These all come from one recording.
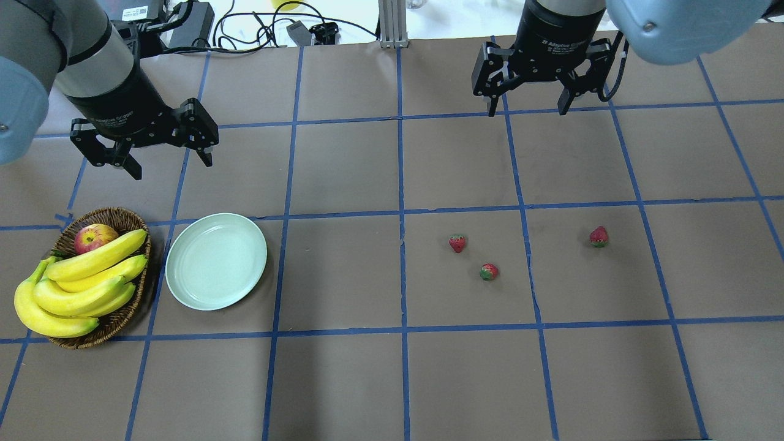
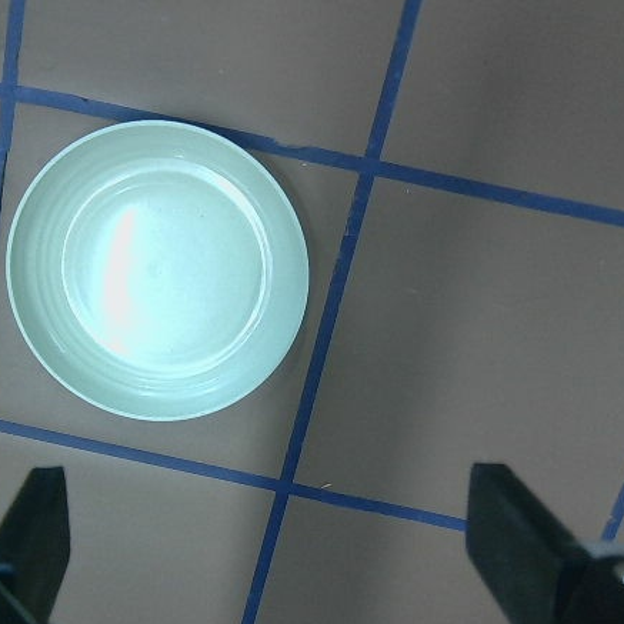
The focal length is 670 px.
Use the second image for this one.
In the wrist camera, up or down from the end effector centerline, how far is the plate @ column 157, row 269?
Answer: Up: 1.1 centimetres.
